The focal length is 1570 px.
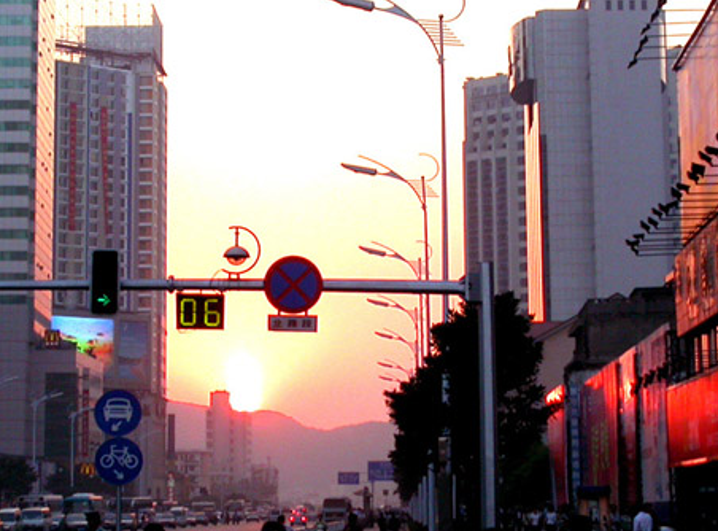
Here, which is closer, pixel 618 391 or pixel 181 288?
pixel 181 288

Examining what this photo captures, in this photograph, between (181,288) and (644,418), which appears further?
(644,418)

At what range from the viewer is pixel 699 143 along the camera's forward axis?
50778 mm

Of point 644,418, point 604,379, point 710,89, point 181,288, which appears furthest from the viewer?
point 604,379

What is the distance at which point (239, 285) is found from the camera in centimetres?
2504

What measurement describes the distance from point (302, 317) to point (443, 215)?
19348mm

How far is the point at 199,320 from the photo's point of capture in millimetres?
24584

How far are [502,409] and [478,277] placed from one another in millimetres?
23885

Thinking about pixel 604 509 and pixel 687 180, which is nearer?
pixel 687 180

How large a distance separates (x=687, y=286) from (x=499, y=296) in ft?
36.1

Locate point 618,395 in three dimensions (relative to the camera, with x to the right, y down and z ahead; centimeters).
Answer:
(1145, 571, 6892)

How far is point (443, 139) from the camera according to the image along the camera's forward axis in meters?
43.3

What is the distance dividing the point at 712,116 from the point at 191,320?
28185 mm

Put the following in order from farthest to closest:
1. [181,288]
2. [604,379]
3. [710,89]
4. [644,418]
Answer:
1. [604,379]
2. [644,418]
3. [710,89]
4. [181,288]

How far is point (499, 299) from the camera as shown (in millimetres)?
44998

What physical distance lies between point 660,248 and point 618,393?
1167 cm

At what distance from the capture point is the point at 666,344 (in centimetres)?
5777

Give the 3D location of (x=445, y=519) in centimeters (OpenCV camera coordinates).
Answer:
(178, 522, 3220)

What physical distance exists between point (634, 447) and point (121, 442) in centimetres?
4932

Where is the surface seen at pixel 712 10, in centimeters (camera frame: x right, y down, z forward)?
(1107, -799, 4915)

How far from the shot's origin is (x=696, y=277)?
51776 millimetres

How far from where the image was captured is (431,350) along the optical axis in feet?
193

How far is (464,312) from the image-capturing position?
4622cm
